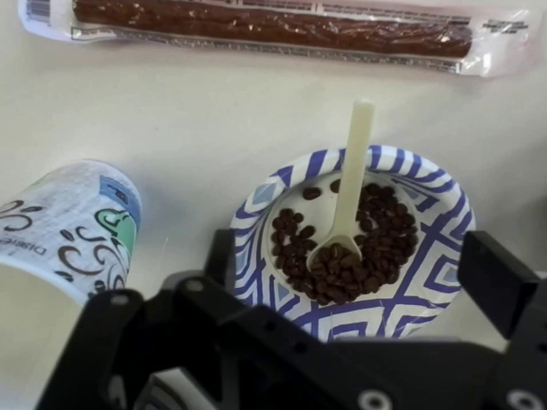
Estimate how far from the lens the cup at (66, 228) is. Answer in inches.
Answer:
7.0
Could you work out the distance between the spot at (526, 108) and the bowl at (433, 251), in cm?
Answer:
9.8
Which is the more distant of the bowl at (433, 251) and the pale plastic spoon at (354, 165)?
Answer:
bowl
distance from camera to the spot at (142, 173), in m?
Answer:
0.254
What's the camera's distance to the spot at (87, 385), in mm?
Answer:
80
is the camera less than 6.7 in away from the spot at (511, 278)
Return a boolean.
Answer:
True
